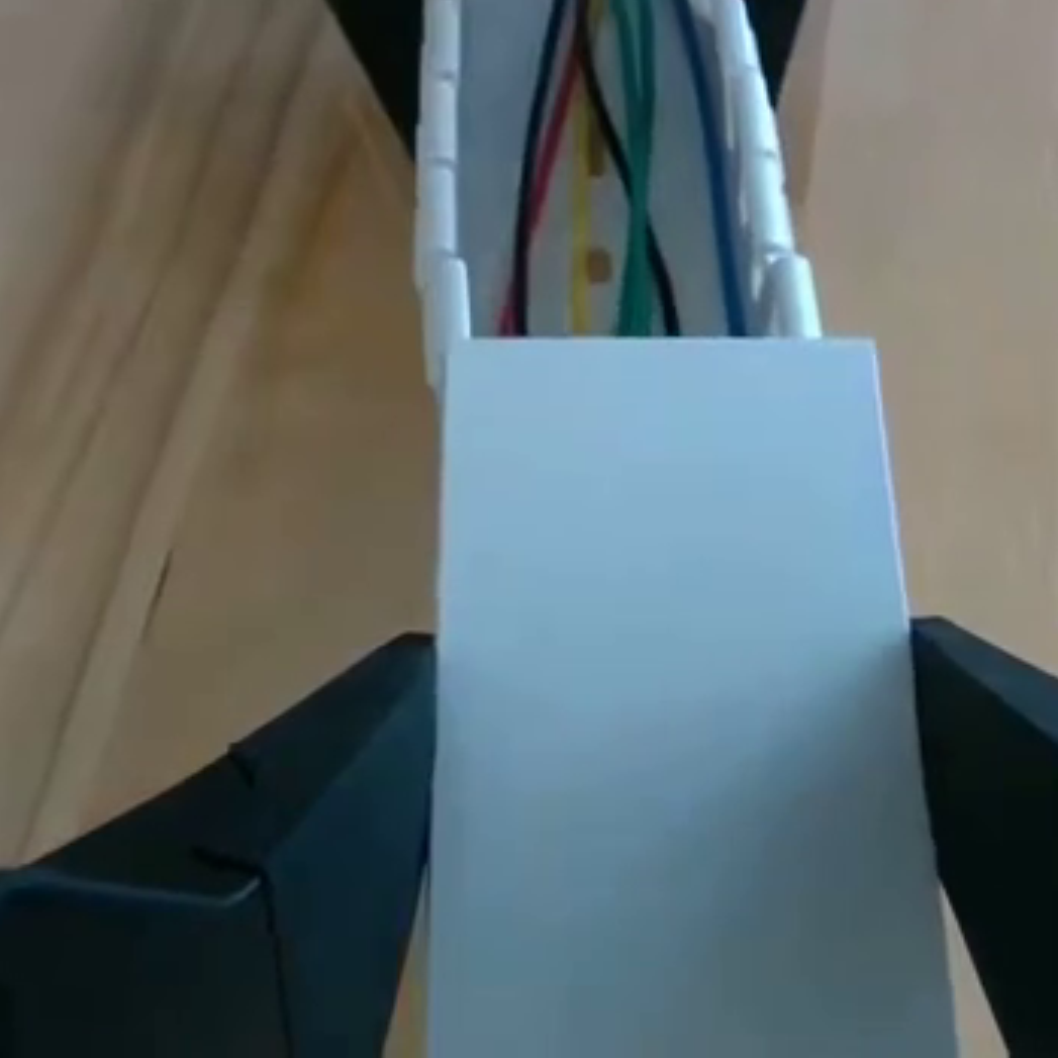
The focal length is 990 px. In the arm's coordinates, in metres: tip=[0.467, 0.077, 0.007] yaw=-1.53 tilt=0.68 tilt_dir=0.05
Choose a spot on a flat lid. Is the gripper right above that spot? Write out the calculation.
Flat lid: pixel (671, 635)
Going straight down, the gripper lands at: (708, 681)
Offset right in the picture: about -0.005 m
Offset up in the picture: about 0.002 m
Picture right, in the arm's axes = (cos(yaw), sin(yaw)) = (cos(-1.53), sin(-1.53)) = (0.041, -0.999)
Picture up, in the arm's axes = (-sin(yaw), cos(yaw)) = (0.999, 0.041)
Move = offset right * picture right + offset up * picture up = -0.005 * (0.041, -0.999) + 0.002 * (0.999, 0.041) = (0.002, 0.005) m
Goal = tip + move = (0.467, 0.077) + (0.002, 0.005) = (0.469, 0.082) m
Length of the move = sqrt(0.002^2 + 0.005^2) = 0.005 m
Lined up (within 0.02 m)? 0.005 < 0.02, so yes
